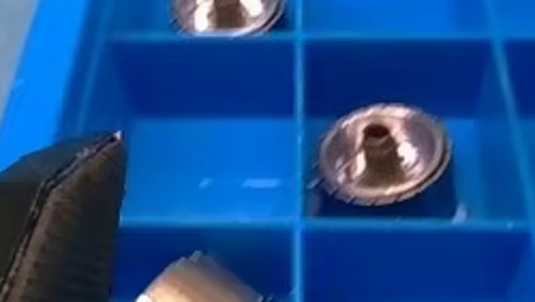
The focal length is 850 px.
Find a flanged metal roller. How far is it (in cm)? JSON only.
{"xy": [384, 157], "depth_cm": 20.6}
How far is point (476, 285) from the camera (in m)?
0.20
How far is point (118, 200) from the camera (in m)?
0.10
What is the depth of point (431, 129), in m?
0.21
